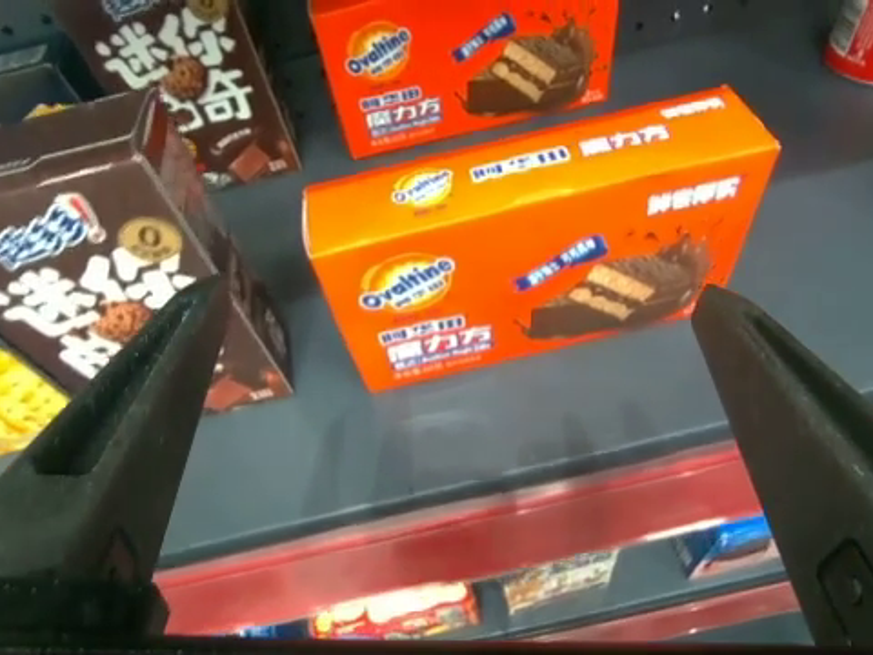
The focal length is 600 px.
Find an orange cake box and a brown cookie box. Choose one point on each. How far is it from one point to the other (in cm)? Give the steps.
Orange cake box: pixel (551, 237), depth: about 23.2 cm
Brown cookie box: pixel (88, 255), depth: about 20.4 cm
Offset across the image: about 16.5 cm
Depth offset = 23.2 - 20.4 = 2.8 cm
Distance = sqrt(offset across the image^2 + depth offset^2) = sqrt(16.5^2 + 2.8^2) = 16.7 cm
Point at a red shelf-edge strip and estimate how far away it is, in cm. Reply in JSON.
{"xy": [597, 528], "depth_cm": 26.7}
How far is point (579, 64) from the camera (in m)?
0.374
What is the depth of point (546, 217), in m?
0.224
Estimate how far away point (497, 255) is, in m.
0.235
